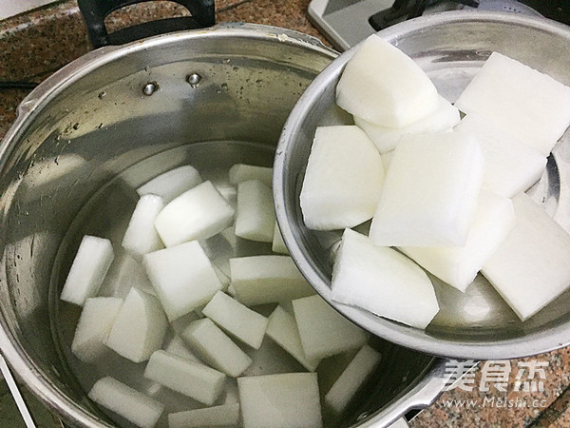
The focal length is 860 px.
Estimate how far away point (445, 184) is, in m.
0.388
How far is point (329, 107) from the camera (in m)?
0.450
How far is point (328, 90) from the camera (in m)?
0.441
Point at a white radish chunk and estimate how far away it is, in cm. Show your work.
Location: (429, 191)
Opposite edges: (394, 245), (465, 135)
Size in pixels = sqrt((465 - 394)**2 + (245 - 135)**2) = 131 px
Actual size ~ 6.0 cm
Depth = focal length * actual size / size in pixels = 860 * 6.0 / 131 = 39.4 cm
